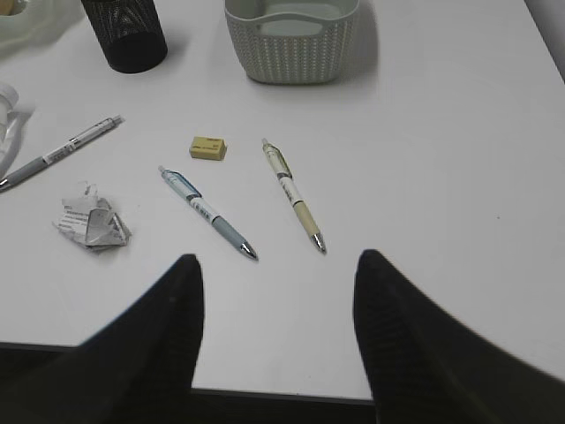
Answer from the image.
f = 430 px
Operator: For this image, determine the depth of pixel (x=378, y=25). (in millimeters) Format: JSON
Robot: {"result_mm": 581}
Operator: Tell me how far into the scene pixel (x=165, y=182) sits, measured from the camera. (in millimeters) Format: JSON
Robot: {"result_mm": 432}
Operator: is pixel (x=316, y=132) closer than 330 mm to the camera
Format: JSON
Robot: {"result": false}
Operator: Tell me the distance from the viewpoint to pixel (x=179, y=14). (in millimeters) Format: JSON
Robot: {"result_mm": 619}
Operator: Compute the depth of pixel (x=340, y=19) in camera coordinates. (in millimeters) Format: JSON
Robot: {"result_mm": 440}
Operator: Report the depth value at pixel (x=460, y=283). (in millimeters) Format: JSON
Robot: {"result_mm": 353}
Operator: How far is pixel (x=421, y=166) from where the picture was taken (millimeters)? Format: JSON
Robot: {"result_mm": 430}
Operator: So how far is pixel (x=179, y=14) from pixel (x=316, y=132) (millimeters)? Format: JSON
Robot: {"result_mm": 305}
